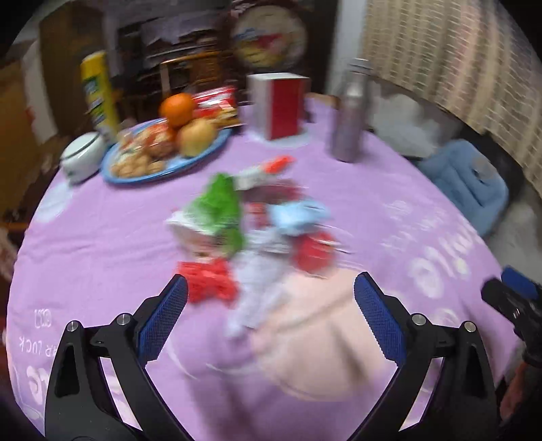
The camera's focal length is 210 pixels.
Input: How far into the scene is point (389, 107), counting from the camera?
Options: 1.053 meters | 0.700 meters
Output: 1.053 meters
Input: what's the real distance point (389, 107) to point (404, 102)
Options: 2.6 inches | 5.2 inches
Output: 5.2 inches
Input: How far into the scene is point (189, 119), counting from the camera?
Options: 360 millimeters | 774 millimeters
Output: 360 millimeters
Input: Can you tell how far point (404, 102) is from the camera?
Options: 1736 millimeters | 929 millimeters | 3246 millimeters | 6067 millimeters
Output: 929 millimeters
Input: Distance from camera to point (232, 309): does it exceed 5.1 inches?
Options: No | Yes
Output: Yes
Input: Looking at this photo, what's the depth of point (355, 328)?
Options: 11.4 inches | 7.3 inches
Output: 7.3 inches
